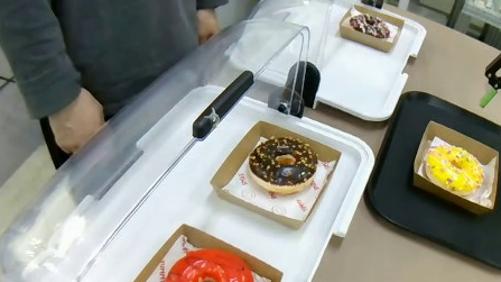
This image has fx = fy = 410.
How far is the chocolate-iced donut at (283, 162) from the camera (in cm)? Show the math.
Real size: about 9.1 cm
Edges: (249, 165), (316, 165)
Size in the image = 316 - 249 = 67 px
Distance from the camera = focal length * real size / size in the image = 410 * 9.1 / 67 = 55.7 cm
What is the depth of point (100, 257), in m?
0.440
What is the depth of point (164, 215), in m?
0.490
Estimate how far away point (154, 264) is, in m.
0.428
